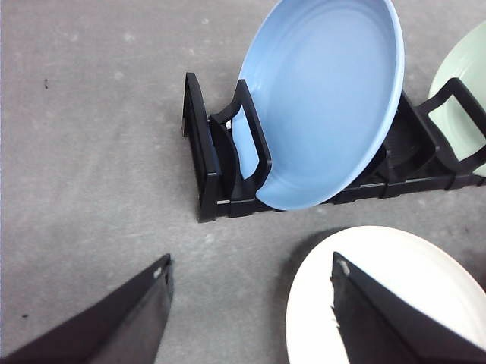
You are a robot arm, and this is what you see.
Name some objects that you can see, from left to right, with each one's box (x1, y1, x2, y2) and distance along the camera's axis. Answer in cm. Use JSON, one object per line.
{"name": "black dish rack", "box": [183, 73, 486, 222], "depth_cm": 36.9}
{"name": "blue plate", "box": [232, 0, 405, 210], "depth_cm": 30.9}
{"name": "white plate", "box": [286, 227, 486, 364], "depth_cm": 34.4}
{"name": "light green plate", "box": [429, 22, 486, 177], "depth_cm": 44.0}

